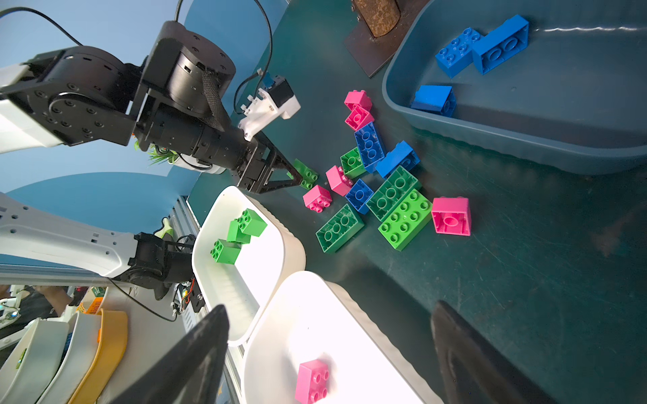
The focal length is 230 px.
If columns are counted from the image's left edge, is the pink brick seen at (340, 182)'s column number minus the small pink lego seen at (450, 209)'s positive or negative? Negative.
If the aim is to nudge the pink brick seen at (340, 182) so it ends up nearer the small pink lego seen at (450, 209), should the gripper contact the pink brick seen at (340, 182) on its right or left side from the camera's perspective? Left.
